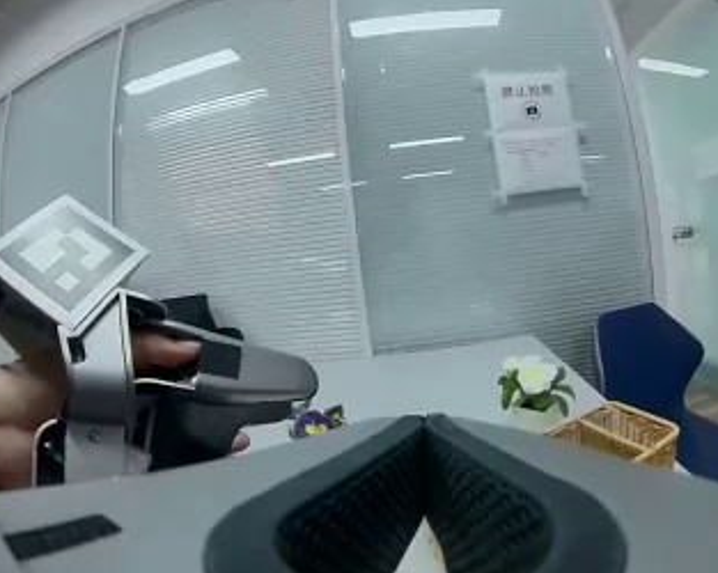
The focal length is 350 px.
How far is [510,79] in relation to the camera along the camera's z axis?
3.464 feet

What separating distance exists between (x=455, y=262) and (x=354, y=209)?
1.324 feet

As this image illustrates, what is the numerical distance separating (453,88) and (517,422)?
3.688 ft

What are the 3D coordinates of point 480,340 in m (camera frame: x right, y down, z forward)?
(0.423, 0.197, 1.171)

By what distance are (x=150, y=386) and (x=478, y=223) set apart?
44.53 inches

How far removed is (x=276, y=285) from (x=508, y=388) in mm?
955

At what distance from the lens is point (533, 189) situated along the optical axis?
1078mm

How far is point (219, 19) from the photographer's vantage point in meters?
1.277

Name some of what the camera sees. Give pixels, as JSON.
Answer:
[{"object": "box", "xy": [627, 434]}]

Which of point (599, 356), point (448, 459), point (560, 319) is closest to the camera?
point (448, 459)

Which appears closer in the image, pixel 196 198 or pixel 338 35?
pixel 338 35

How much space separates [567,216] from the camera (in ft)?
3.508

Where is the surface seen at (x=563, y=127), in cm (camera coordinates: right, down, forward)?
(72.7, -57.5, 103.0)

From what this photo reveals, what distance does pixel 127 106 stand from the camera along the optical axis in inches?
55.31

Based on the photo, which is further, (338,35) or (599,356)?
(338,35)

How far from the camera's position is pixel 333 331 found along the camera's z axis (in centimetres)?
126.3

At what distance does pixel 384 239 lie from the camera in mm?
1207

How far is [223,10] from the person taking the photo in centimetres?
127.0
